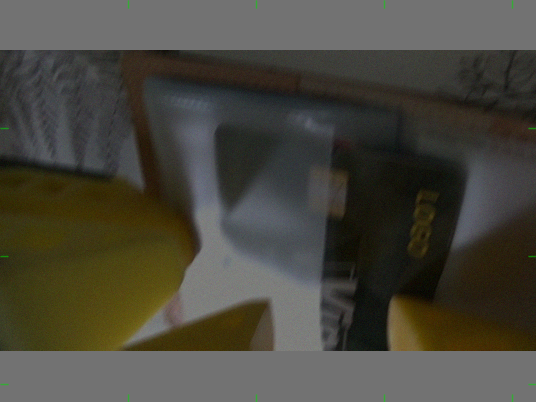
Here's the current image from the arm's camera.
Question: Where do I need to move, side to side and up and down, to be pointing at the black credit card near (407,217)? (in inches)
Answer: right by 0.6, up by 1.0

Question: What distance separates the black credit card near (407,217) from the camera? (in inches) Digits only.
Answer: 3.4

